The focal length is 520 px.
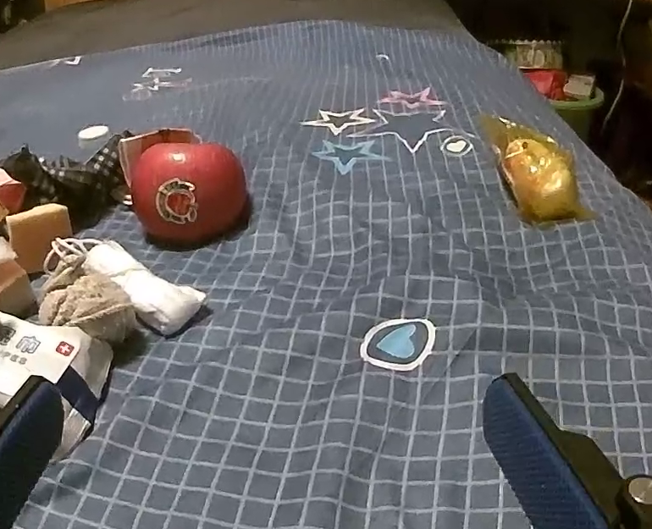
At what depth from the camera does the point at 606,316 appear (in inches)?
9.48

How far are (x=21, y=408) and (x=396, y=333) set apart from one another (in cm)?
18.8

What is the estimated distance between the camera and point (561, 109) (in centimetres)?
116.7

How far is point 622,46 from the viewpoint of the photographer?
1154 mm

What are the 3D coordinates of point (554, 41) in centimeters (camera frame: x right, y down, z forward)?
(61.9, -57.1, 119.4)

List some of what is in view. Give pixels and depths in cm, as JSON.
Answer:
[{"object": "yellow wrapped packet", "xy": [540, 174], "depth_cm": 32.9}, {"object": "cluttered dark desk", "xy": [612, 9], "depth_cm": 107.5}]

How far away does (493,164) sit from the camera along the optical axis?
0.400m

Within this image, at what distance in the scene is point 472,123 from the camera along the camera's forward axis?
1.566ft

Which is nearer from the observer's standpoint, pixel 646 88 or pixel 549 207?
pixel 549 207

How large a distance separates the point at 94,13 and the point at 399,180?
152.2 centimetres

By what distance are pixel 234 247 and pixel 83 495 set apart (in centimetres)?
19.2

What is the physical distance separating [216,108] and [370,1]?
0.879m

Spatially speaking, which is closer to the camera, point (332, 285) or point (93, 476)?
point (93, 476)

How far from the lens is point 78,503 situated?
0.178m

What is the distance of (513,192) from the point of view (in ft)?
1.159

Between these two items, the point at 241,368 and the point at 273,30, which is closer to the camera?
the point at 241,368

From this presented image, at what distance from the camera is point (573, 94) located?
118.3cm

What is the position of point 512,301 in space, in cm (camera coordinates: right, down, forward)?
(9.7, 2.0, 25.9)
